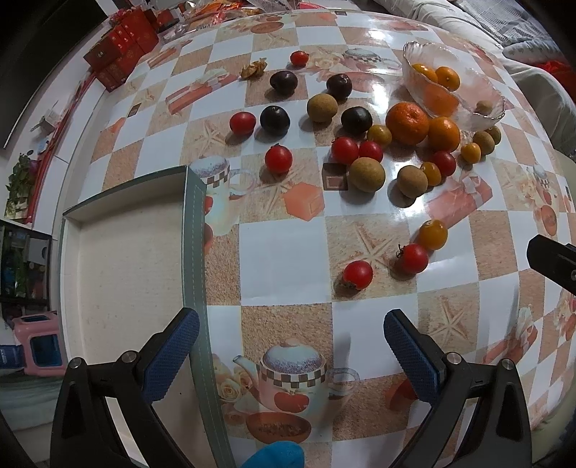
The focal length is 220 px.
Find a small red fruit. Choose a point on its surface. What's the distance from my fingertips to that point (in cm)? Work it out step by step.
Where the fingertips would meet: at (290, 303), depth: about 13.1 cm
Small red fruit: at (356, 275), depth: about 13.7 cm
Ahead = object depth - fingertip depth = 13.7 - 13.1 = 0.6 cm
Right of the fingertips: about 4.3 cm
Down from the fingertips: about -1.6 cm
Straight-line distance = sqrt(ahead^2 + right^2 + down^2) = sqrt(0.6^2 + 4.3^2 + (-1.6)^2) = 4.6 cm
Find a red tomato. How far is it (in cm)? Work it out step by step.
Location: (279, 156)
Edge pixels: (265, 153), (291, 165)
Span in pixels = sqrt((291 - 265)^2 + (165 - 153)^2) = 29 px
Actual span: about 2.2 cm
Distance from the camera = focal length * actual span / span in pixels = 220 * 2.2 / 29 = 16.7 cm
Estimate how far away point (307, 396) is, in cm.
14.0
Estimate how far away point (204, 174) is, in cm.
18.2
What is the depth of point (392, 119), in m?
0.147
